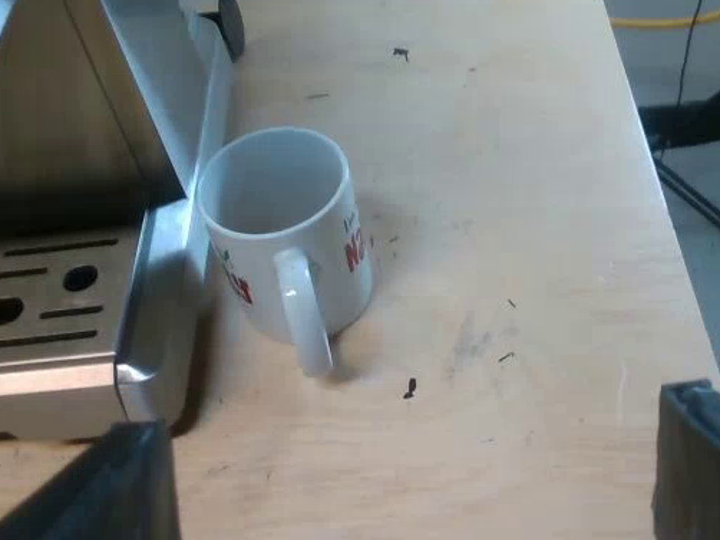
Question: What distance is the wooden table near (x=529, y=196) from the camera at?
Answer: 55.4 cm.

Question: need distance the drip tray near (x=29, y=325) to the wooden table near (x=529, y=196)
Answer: 30.3 cm.

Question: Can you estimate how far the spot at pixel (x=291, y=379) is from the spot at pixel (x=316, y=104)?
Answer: 23.5 cm.

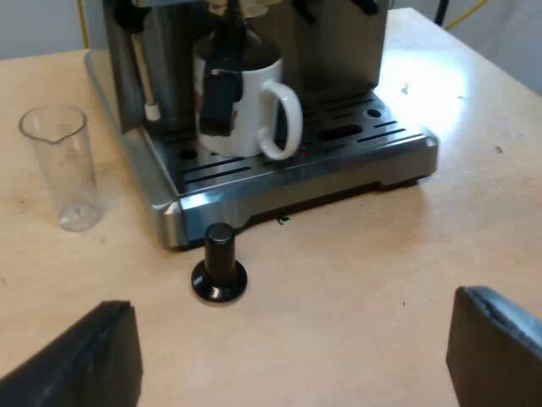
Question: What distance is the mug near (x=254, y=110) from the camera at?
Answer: 46.6 cm.

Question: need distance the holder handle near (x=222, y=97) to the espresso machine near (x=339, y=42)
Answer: 28.6 cm.

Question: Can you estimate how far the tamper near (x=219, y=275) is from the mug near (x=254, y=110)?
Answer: 15.3 cm.

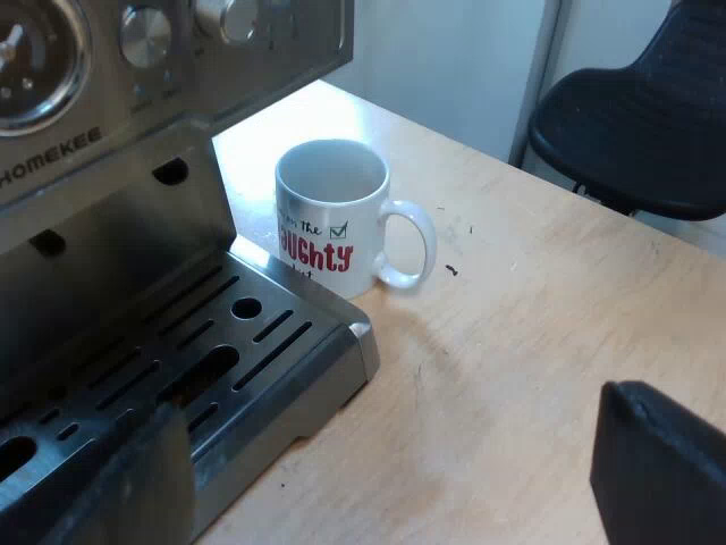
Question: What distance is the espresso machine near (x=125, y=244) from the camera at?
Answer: 40.2 cm.

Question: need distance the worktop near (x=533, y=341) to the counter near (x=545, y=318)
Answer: 2.6 cm.

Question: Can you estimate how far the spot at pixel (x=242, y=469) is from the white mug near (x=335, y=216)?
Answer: 17.4 cm.

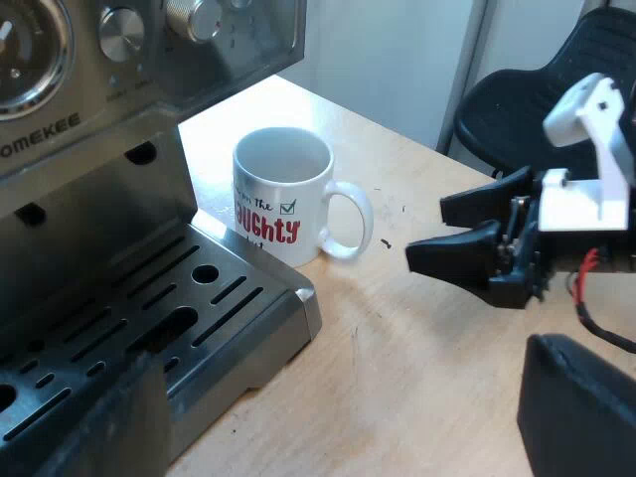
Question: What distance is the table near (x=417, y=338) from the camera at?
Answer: 47.8 cm.

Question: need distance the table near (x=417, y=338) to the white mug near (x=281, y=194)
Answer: 15.6 cm.

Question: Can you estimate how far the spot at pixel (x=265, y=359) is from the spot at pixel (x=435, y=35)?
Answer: 106.4 cm.

